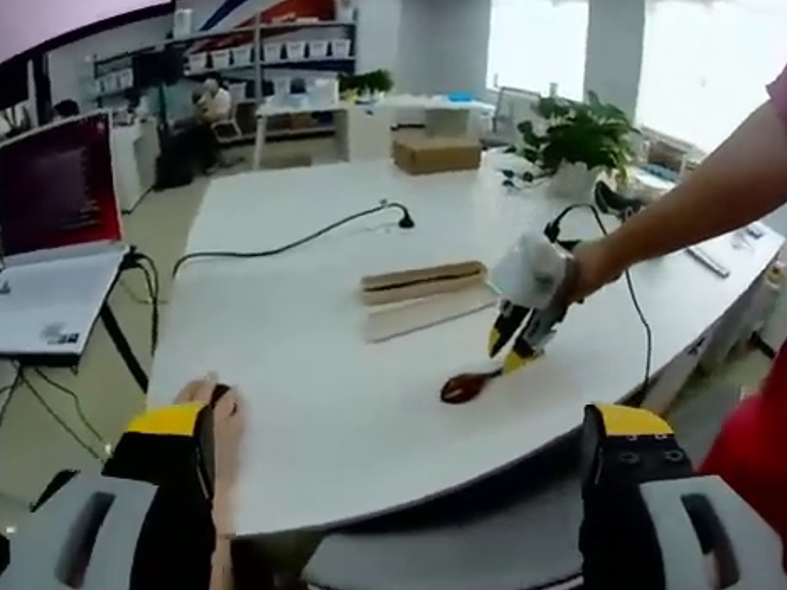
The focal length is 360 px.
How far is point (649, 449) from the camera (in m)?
0.07
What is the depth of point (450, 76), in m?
5.48
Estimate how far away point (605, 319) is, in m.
0.57
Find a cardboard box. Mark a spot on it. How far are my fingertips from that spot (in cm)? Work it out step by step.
Where the fingertips would meet: at (407, 384), depth ≈ 12.4 cm
Cardboard box: at (418, 157), depth ≈ 120.9 cm
Ahead = object depth − fingertip depth = 120.9 − 12.4 = 108.5 cm
Right of the fingertips ≈ 1.7 cm
Down from the fingertips ≈ -35.8 cm
Total distance = √(ahead² + right² + down²) = √(108.5² + 1.7² + (-35.8)²) = 114.3 cm
